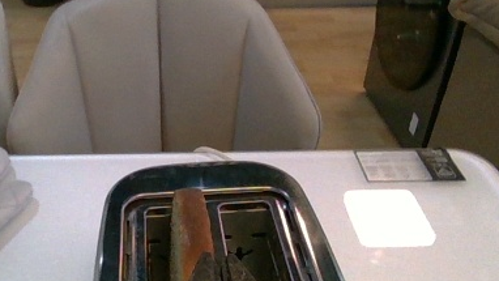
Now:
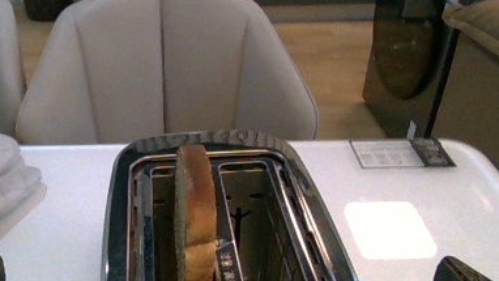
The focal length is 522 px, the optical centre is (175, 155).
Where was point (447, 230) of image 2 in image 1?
[456, 253]
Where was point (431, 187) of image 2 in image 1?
[440, 205]
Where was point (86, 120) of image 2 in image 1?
[80, 127]
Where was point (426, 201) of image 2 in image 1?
[434, 219]
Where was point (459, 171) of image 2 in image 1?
[469, 186]
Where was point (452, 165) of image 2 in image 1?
[461, 179]
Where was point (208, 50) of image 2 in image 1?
[207, 51]
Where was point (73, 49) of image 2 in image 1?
[66, 51]
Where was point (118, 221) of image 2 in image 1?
[108, 275]
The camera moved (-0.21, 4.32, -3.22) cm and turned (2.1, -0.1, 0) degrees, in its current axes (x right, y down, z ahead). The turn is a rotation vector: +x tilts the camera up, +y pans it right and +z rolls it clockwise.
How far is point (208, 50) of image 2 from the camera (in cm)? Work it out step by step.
Same point in image 1: (207, 51)
Lens distortion: small
With the camera's turn undone = (207, 51) rotated by (-2.1, 0.1, 0) degrees = (208, 71)
Disparity in y = 71 - 50 = 21 px
Pixels from centre = 71 - 155 = -84 px
Depth = (focal length * move down - pixels from centre * move ahead) / disparity = (522 * 4.32 - (-84) * (-3.22)) / 21 = (2255.04 - 270.48) / 21 = 1984.56 / 21 = 94.5 cm
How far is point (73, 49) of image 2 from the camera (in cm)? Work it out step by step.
Same point in image 1: (66, 51)
Lens distortion: small
With the camera's turn undone = (66, 51) rotated by (-2.1, 0.1, 0) degrees = (68, 71)
Disparity in y = 71 - 49 = 22 px
Pixels from centre = 71 - 155 = -84 px
Depth = (focal length * move down - pixels from centre * move ahead) / disparity = (522 * 4.32 - (-84) * (-3.22)) / 22 = (2255.04 - 270.48) / 22 = 1984.56 / 22 = 90.2 cm
